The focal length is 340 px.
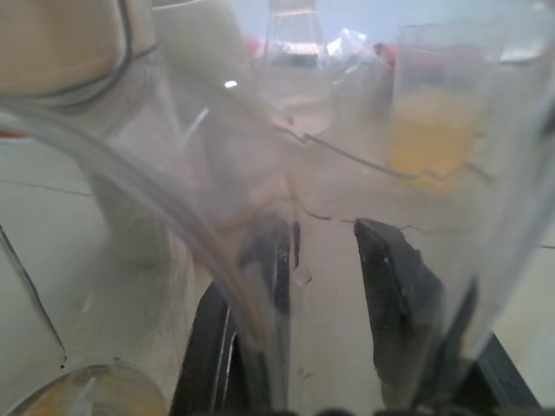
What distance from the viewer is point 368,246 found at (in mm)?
80

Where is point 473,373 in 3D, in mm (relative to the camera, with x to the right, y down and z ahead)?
(36, 30, 60)

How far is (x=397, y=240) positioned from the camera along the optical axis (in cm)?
7.7

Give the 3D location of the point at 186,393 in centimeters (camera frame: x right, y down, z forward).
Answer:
(-1.4, 3.0, 5.5)

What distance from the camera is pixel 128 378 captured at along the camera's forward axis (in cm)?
13.8

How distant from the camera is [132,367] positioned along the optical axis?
14.2 centimetres

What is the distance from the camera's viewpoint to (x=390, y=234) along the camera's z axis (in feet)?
0.26

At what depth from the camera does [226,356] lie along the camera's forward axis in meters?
0.06

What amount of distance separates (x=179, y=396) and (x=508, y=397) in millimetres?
54

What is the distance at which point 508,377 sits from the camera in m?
0.06

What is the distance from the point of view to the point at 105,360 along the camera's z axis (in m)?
0.14

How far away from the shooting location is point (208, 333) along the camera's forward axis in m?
0.06

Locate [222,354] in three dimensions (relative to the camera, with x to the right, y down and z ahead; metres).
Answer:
(-0.009, 0.026, 0.060)
